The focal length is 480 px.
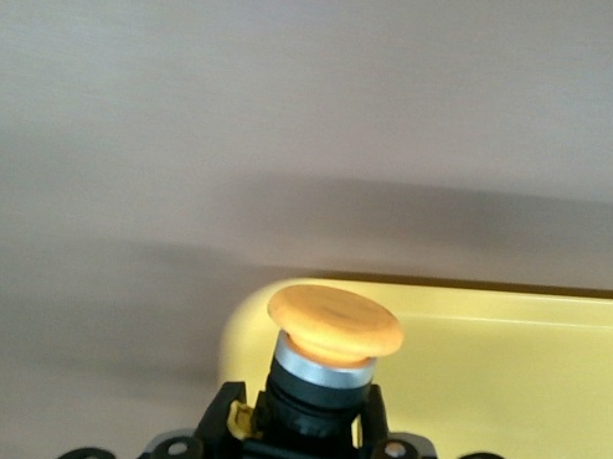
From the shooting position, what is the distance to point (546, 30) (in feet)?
0.683

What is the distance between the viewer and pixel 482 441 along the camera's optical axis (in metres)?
0.246

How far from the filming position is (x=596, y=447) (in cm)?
24.6

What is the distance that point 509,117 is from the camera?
0.216 m

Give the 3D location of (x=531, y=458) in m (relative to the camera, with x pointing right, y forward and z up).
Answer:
(0.121, 0.248, -0.124)

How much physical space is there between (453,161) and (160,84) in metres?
0.137

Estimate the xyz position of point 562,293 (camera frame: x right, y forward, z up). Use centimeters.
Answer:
(12.8, 23.0, -3.2)

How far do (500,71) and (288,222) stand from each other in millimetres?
119

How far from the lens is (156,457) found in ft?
0.380

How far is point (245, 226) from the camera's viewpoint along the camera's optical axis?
229 mm

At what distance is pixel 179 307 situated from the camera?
23.7cm

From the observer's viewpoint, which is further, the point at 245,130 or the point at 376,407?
the point at 245,130

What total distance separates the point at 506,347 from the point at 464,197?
0.080 metres

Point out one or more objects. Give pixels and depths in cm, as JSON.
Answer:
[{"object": "yellow-capped button", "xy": [333, 326], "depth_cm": 12.8}]

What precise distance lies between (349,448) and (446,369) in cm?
12.2

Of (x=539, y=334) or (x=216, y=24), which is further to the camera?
(x=539, y=334)

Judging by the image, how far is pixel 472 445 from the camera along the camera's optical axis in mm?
247

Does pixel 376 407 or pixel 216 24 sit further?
pixel 216 24
